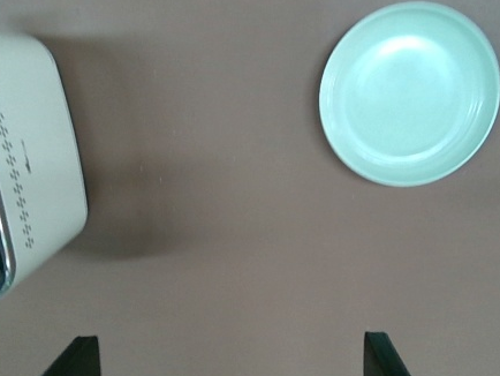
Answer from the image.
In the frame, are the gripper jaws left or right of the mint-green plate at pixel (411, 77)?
Left
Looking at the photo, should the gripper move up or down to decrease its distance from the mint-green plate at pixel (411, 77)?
Up
